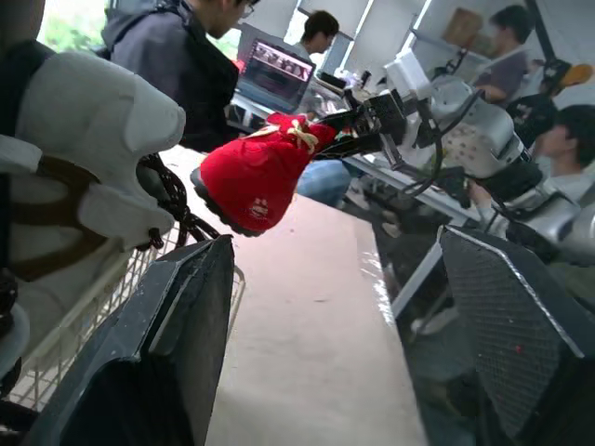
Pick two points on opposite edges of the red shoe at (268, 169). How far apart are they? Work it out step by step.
Physical size ~ 6.0 cm
Edges: (228, 143), (295, 187)
Size in pixels = sqrt((295 - 228)**2 + (187 - 143)**2) = 80 px
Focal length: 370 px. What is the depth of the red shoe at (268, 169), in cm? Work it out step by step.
Depth = focal length * physical size / size in pixels = 370 * 6.0 / 80 = 27.8 cm
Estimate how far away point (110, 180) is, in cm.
15.0
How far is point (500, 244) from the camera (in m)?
0.078
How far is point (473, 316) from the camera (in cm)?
8.5
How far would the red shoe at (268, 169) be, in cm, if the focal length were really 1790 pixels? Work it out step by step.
Depth = focal length * physical size / size in pixels = 1790 * 6.0 / 80 = 134.2 cm
